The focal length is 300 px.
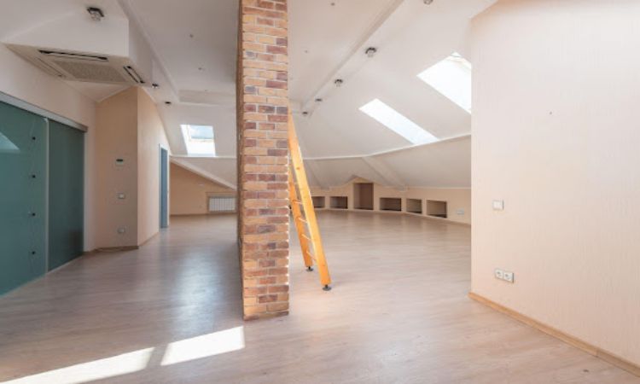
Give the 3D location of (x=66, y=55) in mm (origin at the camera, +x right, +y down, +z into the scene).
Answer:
(-2717, -1457, 3252)

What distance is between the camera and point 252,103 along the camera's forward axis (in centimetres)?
249

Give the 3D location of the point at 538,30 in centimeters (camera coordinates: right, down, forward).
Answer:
(170, -126, 238)

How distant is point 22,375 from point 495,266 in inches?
139

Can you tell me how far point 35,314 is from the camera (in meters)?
2.65

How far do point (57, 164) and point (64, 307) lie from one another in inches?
89.1

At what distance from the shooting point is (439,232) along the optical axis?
23.4 ft

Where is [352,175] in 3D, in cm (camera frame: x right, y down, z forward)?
(124, -63, 1151)

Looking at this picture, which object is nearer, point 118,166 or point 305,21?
point 305,21

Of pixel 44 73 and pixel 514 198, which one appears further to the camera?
pixel 44 73

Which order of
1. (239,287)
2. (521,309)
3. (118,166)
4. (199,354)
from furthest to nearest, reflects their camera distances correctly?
(118,166) → (239,287) → (521,309) → (199,354)

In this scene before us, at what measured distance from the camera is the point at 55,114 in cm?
390

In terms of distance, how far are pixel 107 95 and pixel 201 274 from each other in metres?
3.50

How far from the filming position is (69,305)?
9.43 feet

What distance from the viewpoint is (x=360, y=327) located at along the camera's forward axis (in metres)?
2.41

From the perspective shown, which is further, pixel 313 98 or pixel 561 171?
pixel 313 98

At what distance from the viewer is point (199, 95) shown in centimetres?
680

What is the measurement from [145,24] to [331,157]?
721 cm

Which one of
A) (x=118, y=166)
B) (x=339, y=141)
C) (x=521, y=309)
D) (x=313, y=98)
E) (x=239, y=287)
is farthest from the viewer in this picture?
(x=339, y=141)

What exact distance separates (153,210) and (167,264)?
8.58ft

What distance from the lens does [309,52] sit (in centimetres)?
464

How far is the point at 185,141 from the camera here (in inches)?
362

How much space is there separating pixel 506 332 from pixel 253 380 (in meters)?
1.91
